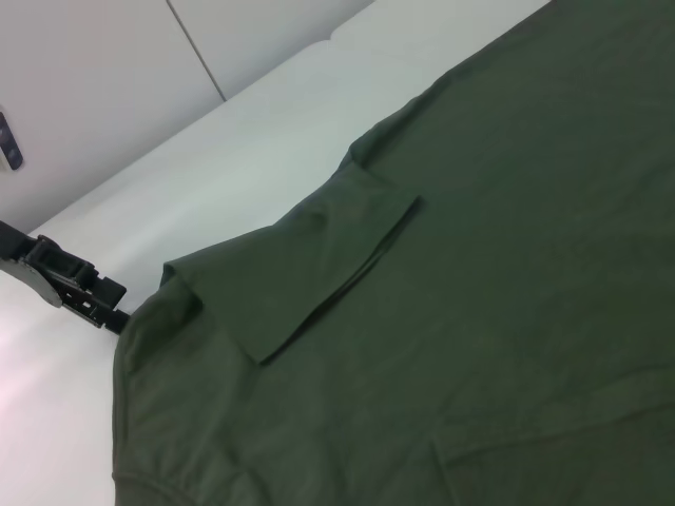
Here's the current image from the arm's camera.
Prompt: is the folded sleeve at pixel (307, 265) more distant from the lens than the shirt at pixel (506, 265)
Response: yes

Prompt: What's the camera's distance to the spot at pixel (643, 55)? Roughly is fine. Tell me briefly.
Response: It's roughly 54 cm from the lens.

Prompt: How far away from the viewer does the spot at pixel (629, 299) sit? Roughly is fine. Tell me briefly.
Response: 36 cm from the camera.

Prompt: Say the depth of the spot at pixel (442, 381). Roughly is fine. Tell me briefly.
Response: I'd estimate 37 cm.

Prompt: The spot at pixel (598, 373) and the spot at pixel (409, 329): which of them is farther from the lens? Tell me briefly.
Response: The spot at pixel (409, 329), by depth.

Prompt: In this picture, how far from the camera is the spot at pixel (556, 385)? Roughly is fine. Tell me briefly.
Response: Around 34 cm.

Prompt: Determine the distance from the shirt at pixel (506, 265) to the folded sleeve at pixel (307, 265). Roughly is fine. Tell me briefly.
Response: approx 16 cm

